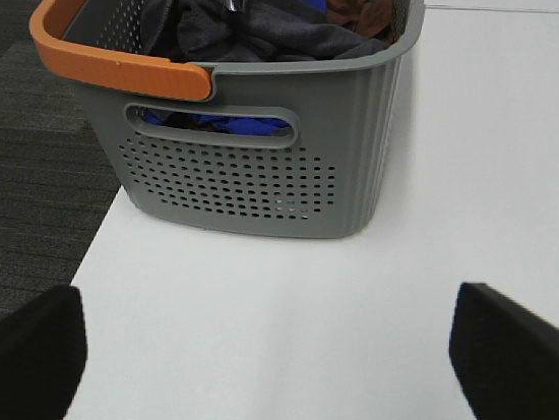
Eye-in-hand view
Is an orange handle in the frame?

yes

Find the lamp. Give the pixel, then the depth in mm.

I can't answer that: there isn't a lamp in the photo.

Depth of the basket at (251, 175) from the viewer?

~378 mm

